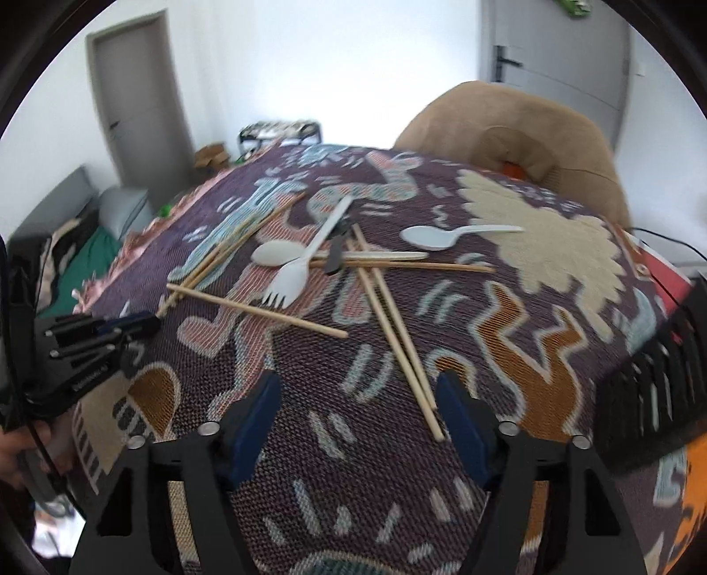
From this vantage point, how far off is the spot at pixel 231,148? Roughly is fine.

2051 millimetres

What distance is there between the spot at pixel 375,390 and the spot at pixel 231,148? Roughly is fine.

2703 millimetres

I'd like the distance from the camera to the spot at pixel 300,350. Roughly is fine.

181 millimetres

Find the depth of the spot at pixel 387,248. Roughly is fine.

245 millimetres

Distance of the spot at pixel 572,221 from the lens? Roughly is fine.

283 millimetres

